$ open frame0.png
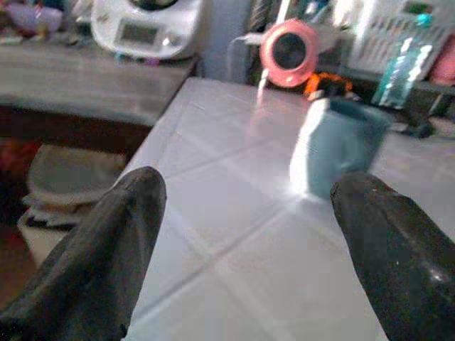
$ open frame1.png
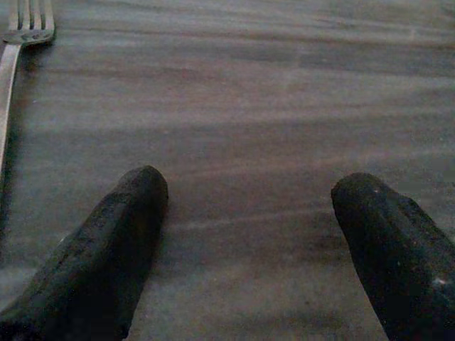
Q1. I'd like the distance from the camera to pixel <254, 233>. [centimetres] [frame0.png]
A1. Pixel <254, 233> appears at a camera distance of 22.6 centimetres.

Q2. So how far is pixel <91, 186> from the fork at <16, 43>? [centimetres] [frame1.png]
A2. The estimated distance from the fork at <16, 43> to pixel <91, 186> is 9.2 centimetres.

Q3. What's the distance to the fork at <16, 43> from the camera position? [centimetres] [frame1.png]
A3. The z-distance from the camera to the fork at <16, 43> is 13.8 centimetres.

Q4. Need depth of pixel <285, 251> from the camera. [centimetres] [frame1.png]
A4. Along the camera's viewing axis, pixel <285, 251> is 9.6 centimetres out.

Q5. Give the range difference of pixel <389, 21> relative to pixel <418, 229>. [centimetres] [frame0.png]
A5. The additional distance from the camera to pixel <389, 21>, beyond pixel <418, 229>, is 60.0 centimetres.

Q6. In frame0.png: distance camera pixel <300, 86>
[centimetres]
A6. The camera sees pixel <300, 86> at a depth of 72.3 centimetres.

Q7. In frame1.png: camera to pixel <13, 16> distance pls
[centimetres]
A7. As far as I can tell, pixel <13, 16> is 15.3 centimetres from the camera.

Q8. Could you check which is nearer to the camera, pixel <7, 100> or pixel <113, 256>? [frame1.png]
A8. Between pixel <7, 100> and pixel <113, 256>, the one closer to the camera is pixel <113, 256>.

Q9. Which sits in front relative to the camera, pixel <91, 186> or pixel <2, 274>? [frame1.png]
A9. Of pixel <91, 186> and pixel <2, 274>, the shallower in depth is pixel <2, 274>.

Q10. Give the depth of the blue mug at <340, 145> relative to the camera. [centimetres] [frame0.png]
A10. The camera is separated from the blue mug at <340, 145> by 23.3 centimetres.

